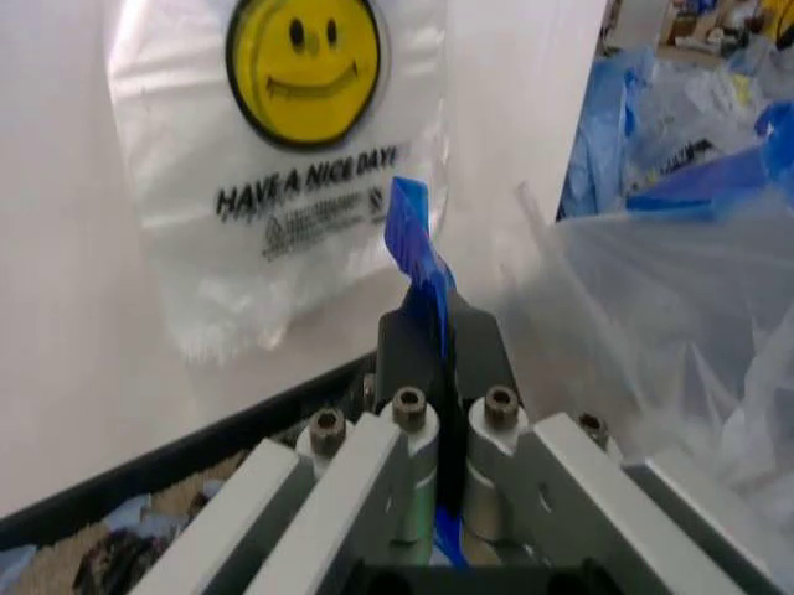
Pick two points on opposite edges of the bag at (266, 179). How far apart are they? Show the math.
True size ~ 33.9 cm
Opposite edges: (128, 179), (444, 179)
Size in the image = 444 - 128 = 316 px
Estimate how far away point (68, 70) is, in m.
0.31
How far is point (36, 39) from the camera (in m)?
0.30
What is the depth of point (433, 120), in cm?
48.2
